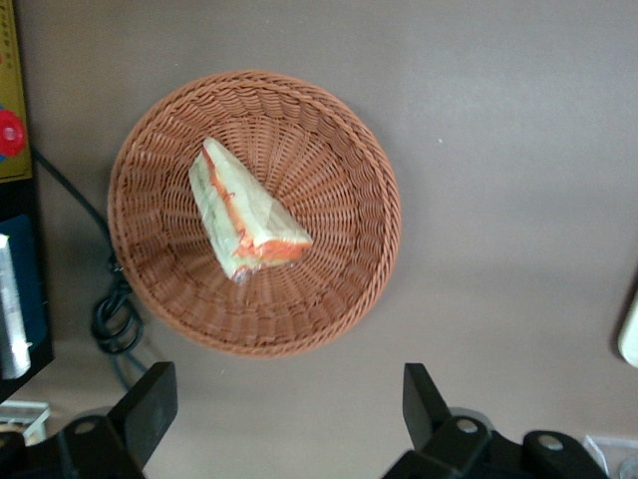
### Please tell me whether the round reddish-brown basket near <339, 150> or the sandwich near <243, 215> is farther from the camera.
the round reddish-brown basket

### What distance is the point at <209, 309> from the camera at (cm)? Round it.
roughly 44 cm

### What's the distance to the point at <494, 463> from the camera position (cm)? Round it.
roughly 10 cm

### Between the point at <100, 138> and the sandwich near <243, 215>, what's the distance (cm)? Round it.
roughly 21 cm

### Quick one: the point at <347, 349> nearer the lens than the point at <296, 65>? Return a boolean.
false

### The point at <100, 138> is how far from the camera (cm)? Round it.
roughly 42 cm

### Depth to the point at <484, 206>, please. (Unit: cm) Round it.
roughly 43 cm

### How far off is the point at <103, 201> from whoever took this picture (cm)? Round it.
roughly 44 cm

